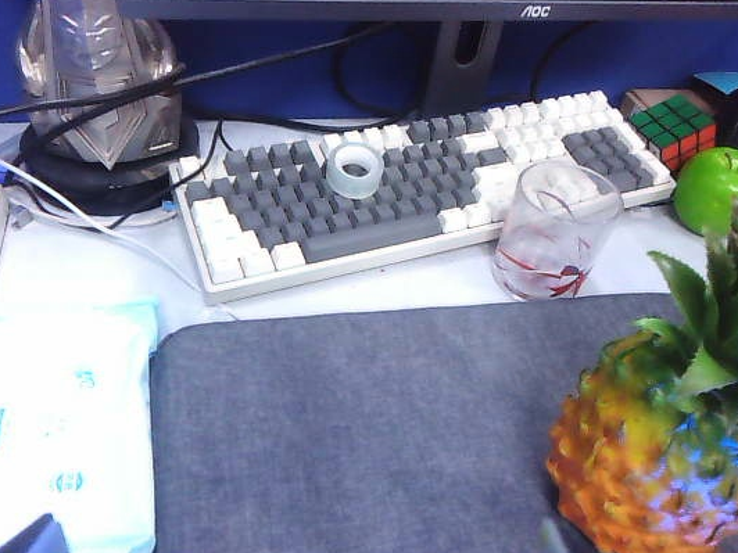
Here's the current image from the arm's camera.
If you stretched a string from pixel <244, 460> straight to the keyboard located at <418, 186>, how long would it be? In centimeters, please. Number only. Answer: 28.1
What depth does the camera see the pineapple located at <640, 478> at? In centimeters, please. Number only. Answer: 29.2
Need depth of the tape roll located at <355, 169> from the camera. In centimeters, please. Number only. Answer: 52.4
